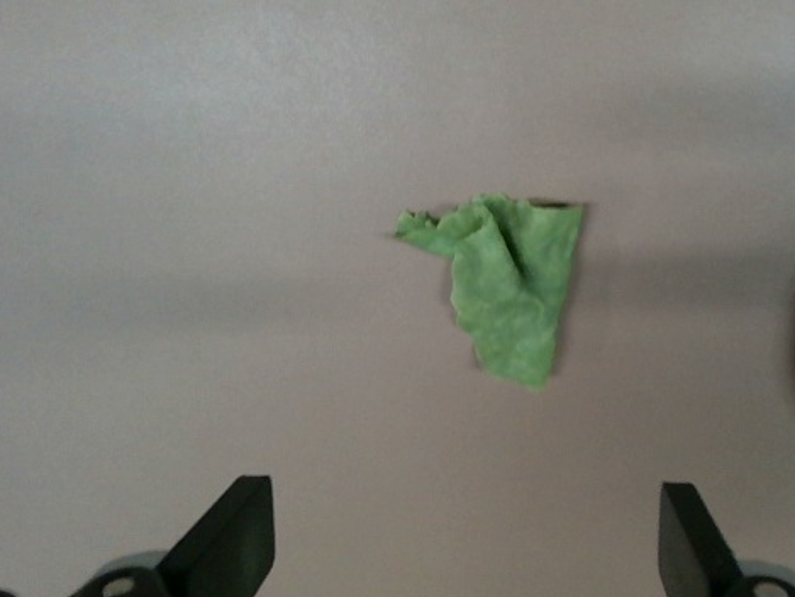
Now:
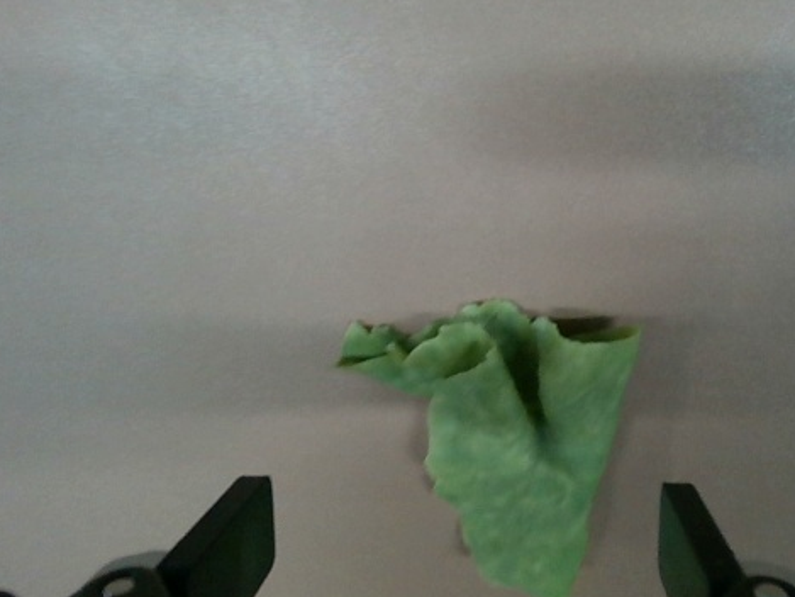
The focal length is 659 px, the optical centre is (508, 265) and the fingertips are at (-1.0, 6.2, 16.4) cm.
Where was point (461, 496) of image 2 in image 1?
[474, 323]
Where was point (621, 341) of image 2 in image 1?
[569, 208]
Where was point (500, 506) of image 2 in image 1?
[499, 327]
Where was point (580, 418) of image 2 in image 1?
[546, 260]
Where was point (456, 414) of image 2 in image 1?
[470, 264]
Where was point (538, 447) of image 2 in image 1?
[521, 282]
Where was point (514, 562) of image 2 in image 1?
[508, 361]
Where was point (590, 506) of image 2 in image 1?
[556, 322]
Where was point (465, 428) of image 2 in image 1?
[475, 272]
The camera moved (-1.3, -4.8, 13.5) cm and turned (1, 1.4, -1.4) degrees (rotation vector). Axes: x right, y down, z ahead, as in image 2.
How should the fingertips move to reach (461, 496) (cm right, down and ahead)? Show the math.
In image 1: (474, 323)
Lens distortion: small
With the camera's turn undone = (474, 323) rotated by (-1, -1.4, 1.4) degrees = (456, 334)
Parallax in y = 334 − 496 = -162 px
Pixels from centre = 334 − 265 = 69 px
Depth = (focal length × move down − pixels from centre × move ahead) / parallax = (659 × (-4.8) − 69 × 13.5) / (-162) = (-3163.2 − 931.5) / (-162) = -4094.7 / (-162) = 25.3 cm
Right of the camera = (x − centre x) × depth / focal length = (461 − 508) × 25.3 / 659 = -1.8 cm
Down from the camera = (y − centre y) × depth / focal length = (496 − 265) × 25.3 / 659 = 8.9 cm
From the fingertips = (right, down, depth) − fingertips = (-1.8, 8.9, 25.3) − (-1.0, 6.2, 16.4) = (-0.8, 2.7, 8.9) cm
Between the fingers? no
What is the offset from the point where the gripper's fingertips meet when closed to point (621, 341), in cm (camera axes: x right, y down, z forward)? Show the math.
In image 1: (569, 208)
Lens distortion: small
With the camera's turn undone = (569, 208) rotated by (-1, -1.4, 1.4) degrees = (554, 221)
Parallax in y = 221 − 341 = -120 px
Pixels from centre = 221 − 265 = -44 px
Depth = (focal length × move down − pixels from centre × move ahead) / parallax = (659 × (-4.8) − (-44) × 13.5) / (-120) = (-3163.2 − (-594)) / (-120) = -2569.2 / (-120) = 21.4 cm
Right of the camera = (x − centre x) × depth / focal length = (621 − 508) × 21.4 / 659 = 3.7 cm
Down from the camera = (y − centre y) × depth / focal length = (341 − 265) × 21.4 / 659 = 2.5 cm
From the fingertips = (right, down, depth) − fingertips = (3.7, 2.5, 21.4) − (-1.0, 6.2, 16.4) = (4.7, -3.7, 5.0) cm
Between the fingers? no
